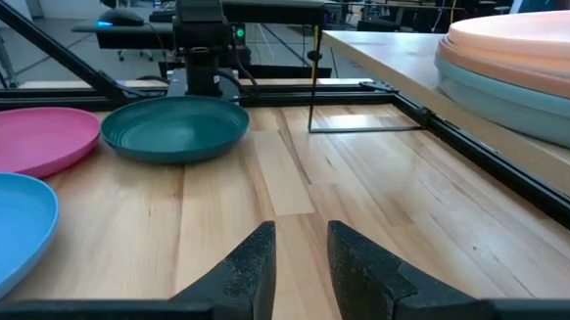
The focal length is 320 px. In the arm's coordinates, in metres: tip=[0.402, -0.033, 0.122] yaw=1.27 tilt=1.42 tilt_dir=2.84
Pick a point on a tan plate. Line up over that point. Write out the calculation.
Tan plate: at (567, 88)
Going straight down, the gripper lands: below the picture
Error right in the picture ≈ 0.103 m
Error up in the picture ≈ 0.041 m
Picture right, in the arm's axes = (cos(yaw), sin(yaw)) = (cos(1.27), sin(1.27)) = (0.296, 0.955)
Picture up, in the arm's axes = (-sin(yaw), cos(yaw)) = (-0.955, 0.296)
Move = error right × picture right + error up × picture up = 0.103 × (0.296, 0.955) + 0.041 × (-0.955, 0.296) = (-0.009, 0.111) m
Target = tip + move = (0.402, -0.033) + (-0.009, 0.111) = (0.393, 0.078) m
Distance to move = √((-0.009)² + 0.111²) = 0.111 m
Lined up to begin with (within 0.02 m)? 0.111 ≥ 0.02, so no
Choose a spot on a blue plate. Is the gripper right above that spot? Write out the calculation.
Blue plate: at (547, 116)
Going straight down, the gripper lands: below the picture
Error right in the picture ≈ 0.104 m
Error up in the picture ≈ 0.046 m
Picture right, in the arm's axes = (cos(yaw), sin(yaw)) = (cos(1.27), sin(1.27)) = (0.296, 0.955)
Picture up, in the arm's axes = (-sin(yaw), cos(yaw)) = (-0.955, 0.296)
Move = error right × picture right + error up × picture up = 0.104 × (0.296, 0.955) + 0.046 × (-0.955, 0.296) = (-0.013, 0.113) m
Target = tip + move = (0.402, -0.033) + (-0.013, 0.113) = (0.389, 0.080) m
Distance to move = √((-0.013)² + 0.113²) = 0.114 m
Lined up (within 0.02 m)? 0.114 ≥ 0.02, so no
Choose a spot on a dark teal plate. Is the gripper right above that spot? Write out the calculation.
Dark teal plate: at (166, 130)
Going straight down, the gripper lands: below the picture
Error right in the picture ≈ -0.168 m
Error up in the picture ≈ 0.352 m
Picture right, in the arm's axes = (cos(yaw), sin(yaw)) = (cos(1.27), sin(1.27)) = (0.296, 0.955)
Picture up, in the arm's axes = (-sin(yaw), cos(yaw)) = (-0.955, 0.296)
Move = error right × picture right + error up × picture up = -0.168 × (0.296, 0.955) + 0.352 × (-0.955, 0.296) = (-0.386, -0.056) m
Target = tip + move = (0.402, -0.033) + (-0.386, -0.056) = (0.016, -0.089) m
Distance to move = √((-0.386)² + (-0.056)²) = 0.390 m
Lined up (within 0.02 m)? 0.390 ≥ 0.02, so no
